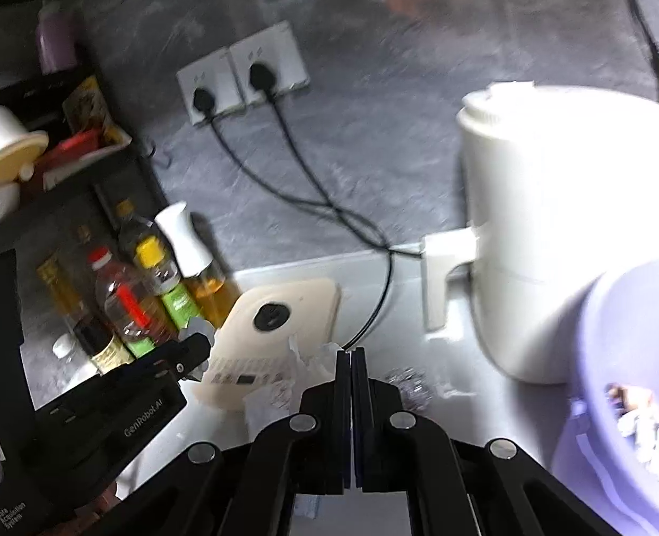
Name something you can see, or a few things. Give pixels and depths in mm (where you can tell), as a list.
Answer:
- pack (198, 329): 208 mm
- crumpled white tissue (306, 361)
- bin (606, 313): 138 mm
- foil ball (410, 388): 289 mm

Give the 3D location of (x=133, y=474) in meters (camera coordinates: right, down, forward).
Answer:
(-0.258, 0.262, 0.302)

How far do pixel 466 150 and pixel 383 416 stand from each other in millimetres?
249

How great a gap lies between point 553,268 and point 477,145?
0.104 metres

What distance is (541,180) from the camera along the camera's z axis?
6.61 inches

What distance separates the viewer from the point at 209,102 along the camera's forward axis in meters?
0.375

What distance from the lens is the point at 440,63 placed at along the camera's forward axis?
31.5 centimetres

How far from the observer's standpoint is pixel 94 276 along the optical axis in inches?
16.60

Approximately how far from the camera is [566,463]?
0.146 metres

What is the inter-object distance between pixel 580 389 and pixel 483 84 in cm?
35.4

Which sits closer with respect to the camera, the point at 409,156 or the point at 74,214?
the point at 409,156

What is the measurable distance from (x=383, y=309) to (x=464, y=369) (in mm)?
154

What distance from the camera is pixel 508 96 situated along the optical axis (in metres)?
0.197

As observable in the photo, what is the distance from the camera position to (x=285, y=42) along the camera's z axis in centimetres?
32.4

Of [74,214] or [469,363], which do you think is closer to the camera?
[469,363]

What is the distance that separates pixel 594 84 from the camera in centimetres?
26.7

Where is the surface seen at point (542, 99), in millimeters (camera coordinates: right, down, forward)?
(162, -132, 188)

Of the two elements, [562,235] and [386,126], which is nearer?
[562,235]
